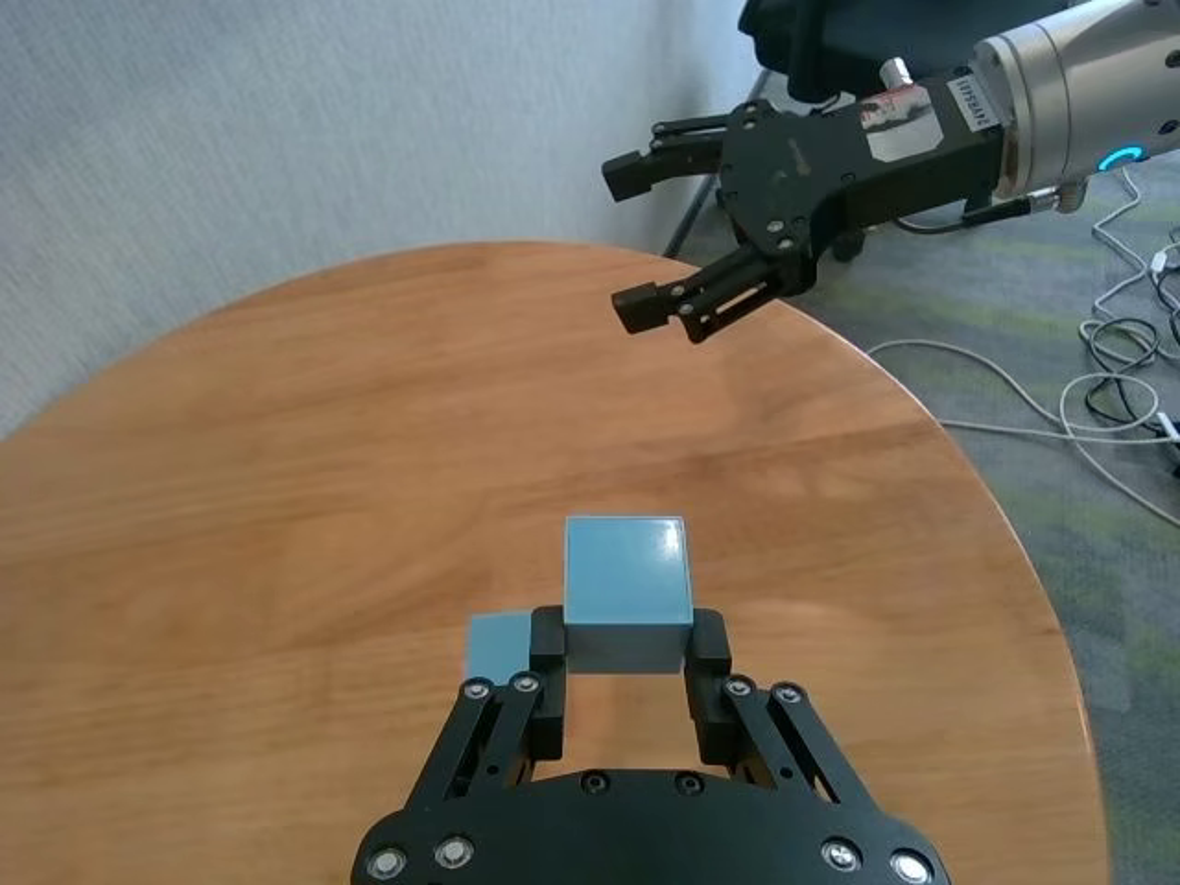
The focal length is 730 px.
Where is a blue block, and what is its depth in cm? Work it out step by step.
Pixel: (629, 589)
Endpoints: (628, 517), (628, 672)
Size in the image = 672 - 517 = 155 px
Actual size ≈ 3.8 cm
Distance = focal length · actual size / size in the image = 730 · 3.8 / 155 = 17.9 cm
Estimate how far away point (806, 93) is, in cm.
145.9
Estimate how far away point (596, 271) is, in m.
0.485
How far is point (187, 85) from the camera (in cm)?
51.1
